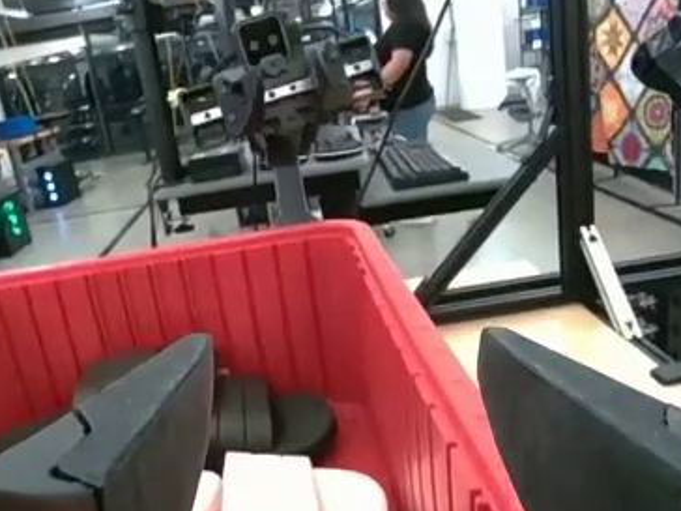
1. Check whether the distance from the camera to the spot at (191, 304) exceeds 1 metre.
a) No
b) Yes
a
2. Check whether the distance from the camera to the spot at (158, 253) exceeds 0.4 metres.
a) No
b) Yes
b
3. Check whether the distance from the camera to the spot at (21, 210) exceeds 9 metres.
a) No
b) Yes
a
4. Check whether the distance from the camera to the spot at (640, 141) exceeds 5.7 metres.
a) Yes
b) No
b
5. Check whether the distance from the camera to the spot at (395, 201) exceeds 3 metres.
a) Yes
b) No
b
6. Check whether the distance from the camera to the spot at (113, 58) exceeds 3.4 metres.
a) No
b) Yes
b
